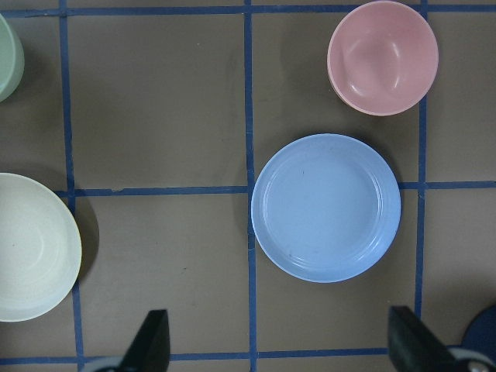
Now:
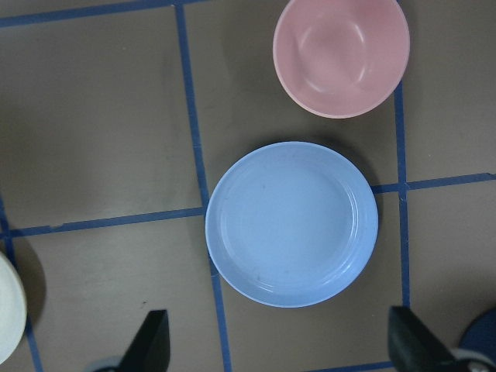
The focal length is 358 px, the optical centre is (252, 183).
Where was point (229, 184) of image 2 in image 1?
[274, 167]
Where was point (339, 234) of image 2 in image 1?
[365, 222]
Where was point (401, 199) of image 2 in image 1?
[420, 196]
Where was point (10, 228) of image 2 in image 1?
[75, 187]
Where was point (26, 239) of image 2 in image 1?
[88, 199]
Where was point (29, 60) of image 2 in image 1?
[117, 45]
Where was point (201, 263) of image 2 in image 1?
[241, 236]
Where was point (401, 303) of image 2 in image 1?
[414, 291]
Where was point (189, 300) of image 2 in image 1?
[225, 270]
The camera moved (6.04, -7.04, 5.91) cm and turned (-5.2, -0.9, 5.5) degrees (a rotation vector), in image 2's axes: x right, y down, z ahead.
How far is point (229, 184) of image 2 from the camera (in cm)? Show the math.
Match in image 1: (274, 167)
Lens distortion: small
Corrected for the turn = (274, 167) rotated by (5.2, 0.9, -5.5) degrees = (277, 132)
Shift in y = 132 − 184 = -52 px
Pixels from centre = 132 − 183 = -51 px
Depth = (focal length × move down − pixels from centre × move ahead) / shift = (358 × (-7.04) − (-51) × 5.91) / (-52) = (-2520.32 − (-301.41)) / (-52) = -2218.91 / (-52) = 42.7 cm
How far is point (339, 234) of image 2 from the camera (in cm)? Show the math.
Match in image 1: (365, 222)
Lens distortion: small
Corrected for the turn = (365, 222) rotated by (5.2, 0.9, -5.5) degrees = (372, 178)
Shift in y = 178 − 234 = -56 px
Pixels from centre = 178 − 183 = -5 px
Depth = (focal length × move down − pixels from centre × move ahead) / shift = (358 × (-7.04) − (-5) × 5.91) / (-56) = (-2520.32 − (-29.55)) / (-56) = -2490.77 / (-56) = 44.5 cm
